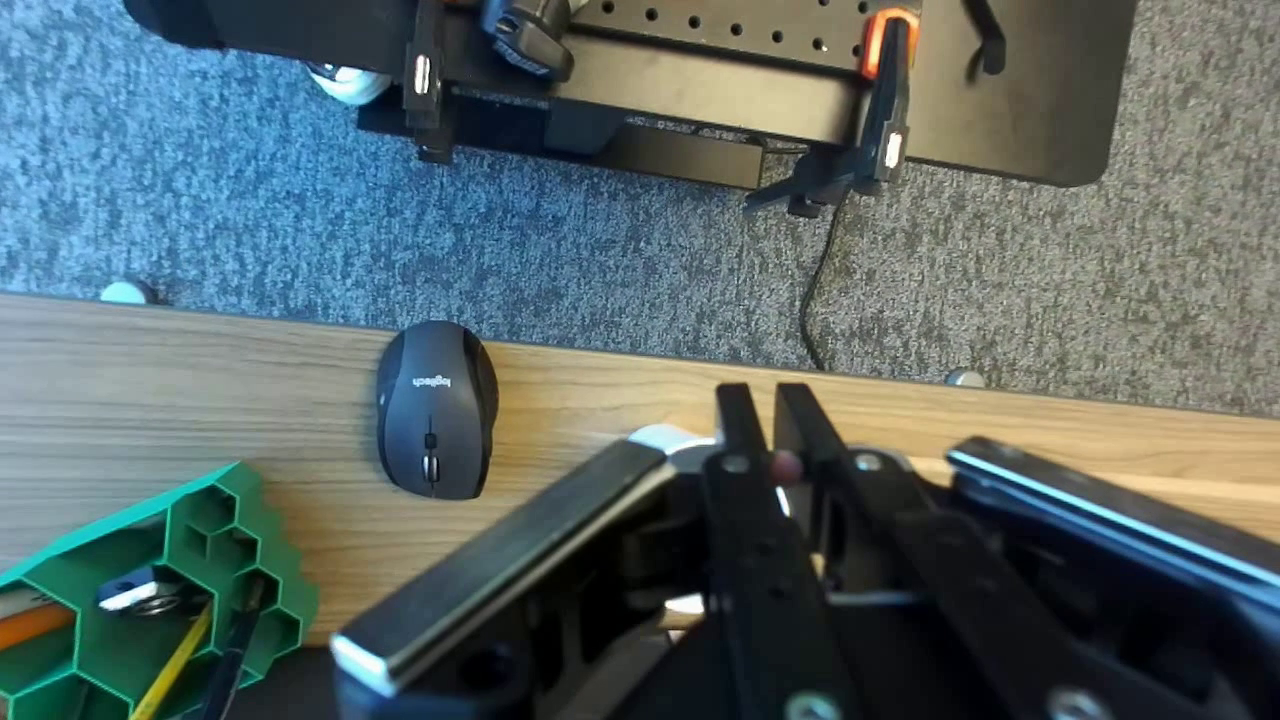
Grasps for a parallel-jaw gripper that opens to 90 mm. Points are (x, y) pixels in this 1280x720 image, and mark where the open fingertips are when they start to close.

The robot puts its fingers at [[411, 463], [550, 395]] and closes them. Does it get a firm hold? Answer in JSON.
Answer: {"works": false, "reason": "finger_hits_object"}

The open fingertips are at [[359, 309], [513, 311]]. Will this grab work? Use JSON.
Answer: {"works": false, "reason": "slips"}

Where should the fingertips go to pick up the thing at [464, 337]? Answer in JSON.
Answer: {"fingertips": [[362, 411], [514, 410]]}

